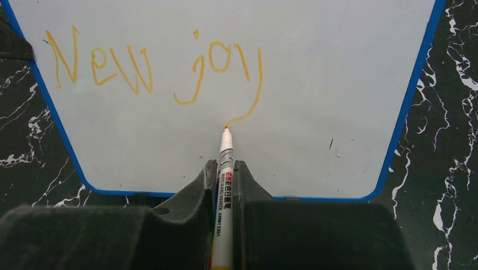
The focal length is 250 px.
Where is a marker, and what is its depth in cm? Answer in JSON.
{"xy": [221, 248], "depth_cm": 8.3}
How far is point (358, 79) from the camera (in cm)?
17.6
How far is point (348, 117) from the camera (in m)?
0.192
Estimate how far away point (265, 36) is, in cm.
16.8
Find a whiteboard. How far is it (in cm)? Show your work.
Location: (155, 70)
Edges: (45, 99), (410, 99)
Size in the image = 410 - 45 = 365 px
True size ≈ 29.0 cm
Depth = focal length * true size / size in the image = 250 * 29.0 / 365 = 19.9 cm
